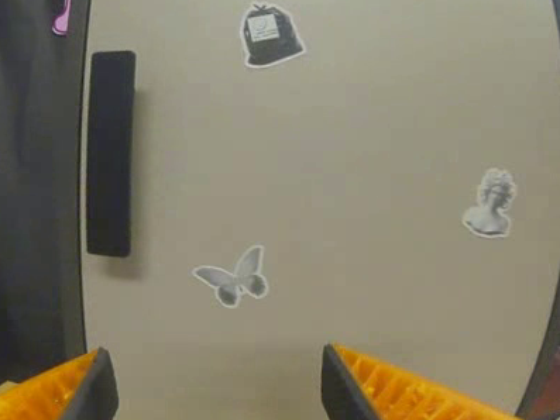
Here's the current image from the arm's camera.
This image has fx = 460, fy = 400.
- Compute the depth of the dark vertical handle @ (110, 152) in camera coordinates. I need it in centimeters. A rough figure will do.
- About 25 centimeters.
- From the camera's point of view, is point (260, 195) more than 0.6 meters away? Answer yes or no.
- No.
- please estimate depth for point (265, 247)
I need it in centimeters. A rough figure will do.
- About 27 centimeters.
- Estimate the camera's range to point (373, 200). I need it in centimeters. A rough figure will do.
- About 27 centimeters.
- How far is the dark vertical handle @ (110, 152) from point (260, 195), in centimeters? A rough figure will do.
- About 9 centimeters.
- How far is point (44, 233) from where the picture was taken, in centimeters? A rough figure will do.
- About 96 centimeters.
